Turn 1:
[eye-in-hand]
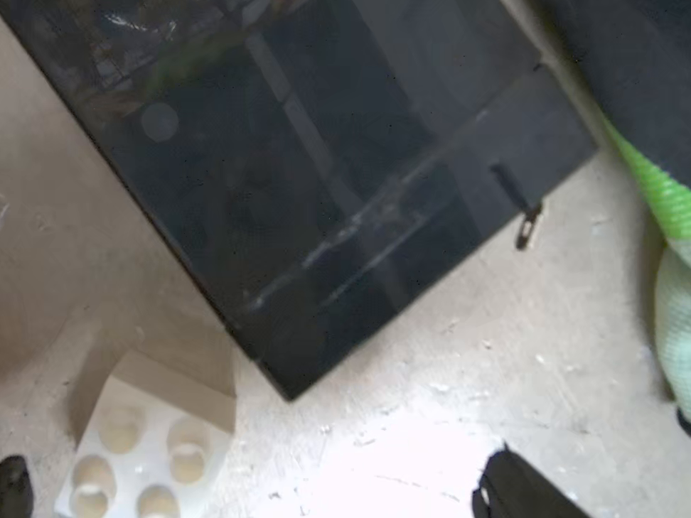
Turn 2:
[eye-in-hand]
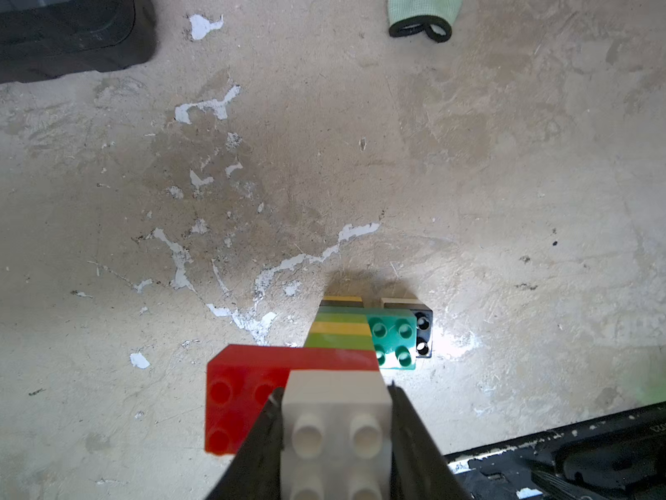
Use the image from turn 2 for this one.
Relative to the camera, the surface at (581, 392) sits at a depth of 9 in.
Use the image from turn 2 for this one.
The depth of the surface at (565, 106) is 9 in.
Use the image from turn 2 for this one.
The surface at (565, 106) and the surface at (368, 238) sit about 8 in from each other.
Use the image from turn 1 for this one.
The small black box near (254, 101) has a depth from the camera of 3 in.
